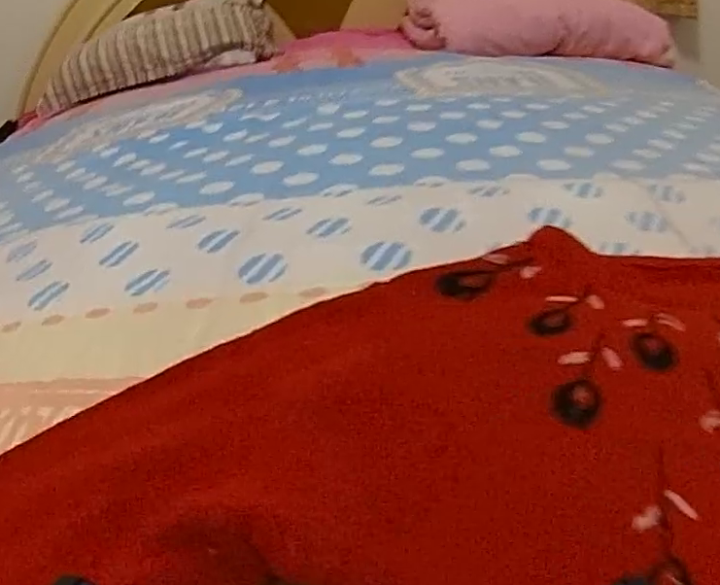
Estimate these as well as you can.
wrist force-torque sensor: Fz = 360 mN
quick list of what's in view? red patterned cloth, bedspread, striped pillow, pink rolled bedding or pillow, headboard
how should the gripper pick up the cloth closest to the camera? Pinch a raised fold gently and lift slowly so the knit doesn't snag or stretch.
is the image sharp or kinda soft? It's a bit soft and grainy, with fine detail smeared.
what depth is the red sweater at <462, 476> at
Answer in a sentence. I'd say 18.6 centimeters.
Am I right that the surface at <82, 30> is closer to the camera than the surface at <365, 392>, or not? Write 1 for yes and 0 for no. 0
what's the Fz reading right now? Fz is reading 360 mN.
